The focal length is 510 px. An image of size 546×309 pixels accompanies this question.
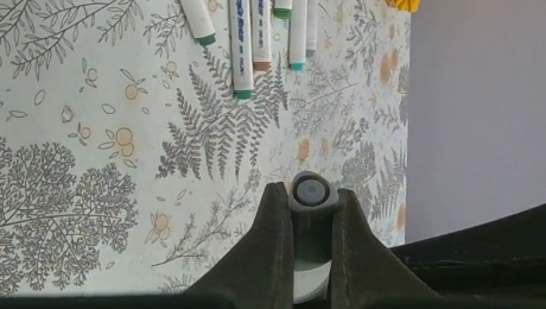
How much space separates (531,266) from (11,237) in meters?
0.205

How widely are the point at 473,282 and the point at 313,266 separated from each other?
0.060 m

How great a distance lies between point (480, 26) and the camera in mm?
707

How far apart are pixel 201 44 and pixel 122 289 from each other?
0.149 metres

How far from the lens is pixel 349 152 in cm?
55.6

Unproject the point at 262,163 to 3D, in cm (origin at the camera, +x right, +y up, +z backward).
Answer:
(-0.7, -0.7, -40.2)

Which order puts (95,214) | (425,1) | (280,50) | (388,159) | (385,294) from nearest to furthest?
(385,294)
(95,214)
(280,50)
(388,159)
(425,1)

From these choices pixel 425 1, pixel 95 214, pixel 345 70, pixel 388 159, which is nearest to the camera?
pixel 95 214

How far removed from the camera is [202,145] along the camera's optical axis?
1.103 ft

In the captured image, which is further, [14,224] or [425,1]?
[425,1]

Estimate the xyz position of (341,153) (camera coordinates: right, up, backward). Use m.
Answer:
(0.074, 0.001, -0.538)

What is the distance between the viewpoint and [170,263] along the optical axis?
32.0cm

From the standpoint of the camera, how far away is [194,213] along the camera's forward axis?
0.335 m

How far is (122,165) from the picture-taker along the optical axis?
28.0 cm

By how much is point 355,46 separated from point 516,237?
42.4 centimetres

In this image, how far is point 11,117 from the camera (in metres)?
0.225

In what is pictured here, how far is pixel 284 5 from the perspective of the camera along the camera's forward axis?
39.0cm

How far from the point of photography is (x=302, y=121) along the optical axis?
455 mm

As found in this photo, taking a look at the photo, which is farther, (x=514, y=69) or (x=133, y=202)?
(x=514, y=69)

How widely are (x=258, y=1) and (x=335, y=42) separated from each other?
158 mm

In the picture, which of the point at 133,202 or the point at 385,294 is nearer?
the point at 385,294

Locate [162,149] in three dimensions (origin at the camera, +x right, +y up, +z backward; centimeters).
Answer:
(-6.3, 0.4, -30.5)

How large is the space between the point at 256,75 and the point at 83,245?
17.9 centimetres
